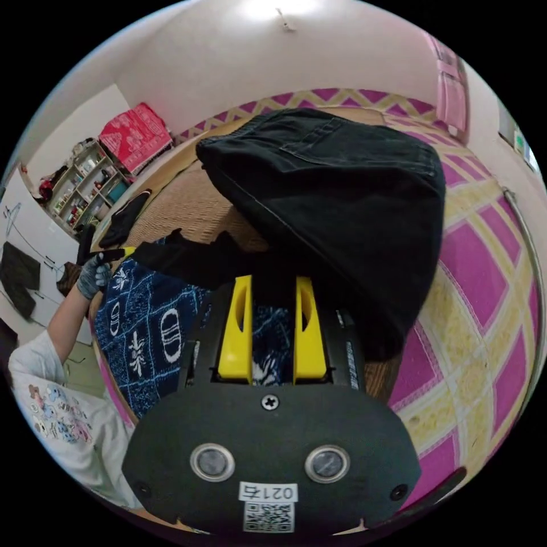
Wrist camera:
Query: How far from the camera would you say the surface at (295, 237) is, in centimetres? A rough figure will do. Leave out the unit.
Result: 13
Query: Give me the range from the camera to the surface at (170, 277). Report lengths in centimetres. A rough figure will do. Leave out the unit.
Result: 26
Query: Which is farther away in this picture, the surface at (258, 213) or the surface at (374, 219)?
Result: surface at (258, 213)
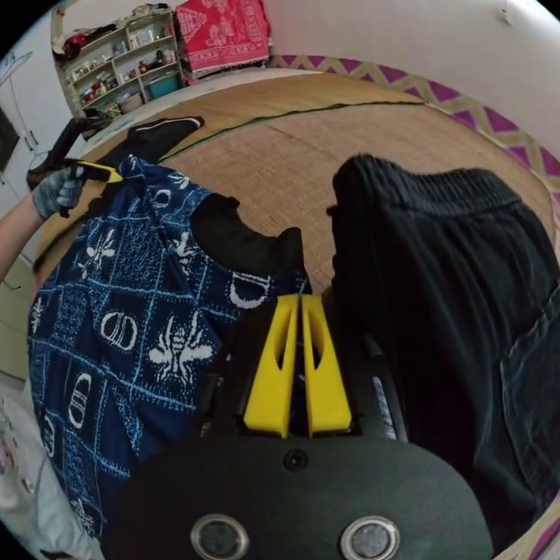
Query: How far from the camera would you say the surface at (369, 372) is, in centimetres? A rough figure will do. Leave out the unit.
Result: 7
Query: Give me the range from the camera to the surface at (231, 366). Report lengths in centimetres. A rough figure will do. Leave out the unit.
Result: 8
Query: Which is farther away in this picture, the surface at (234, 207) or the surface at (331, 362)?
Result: surface at (234, 207)
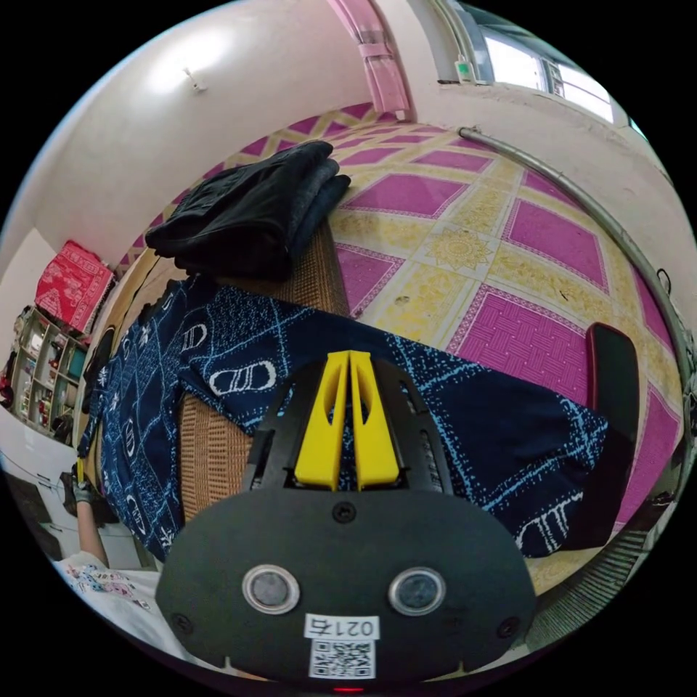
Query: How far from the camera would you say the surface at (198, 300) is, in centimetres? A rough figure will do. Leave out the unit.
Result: 29
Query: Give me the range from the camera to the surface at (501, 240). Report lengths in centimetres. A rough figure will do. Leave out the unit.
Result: 20
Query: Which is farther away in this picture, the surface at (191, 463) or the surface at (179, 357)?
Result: surface at (179, 357)
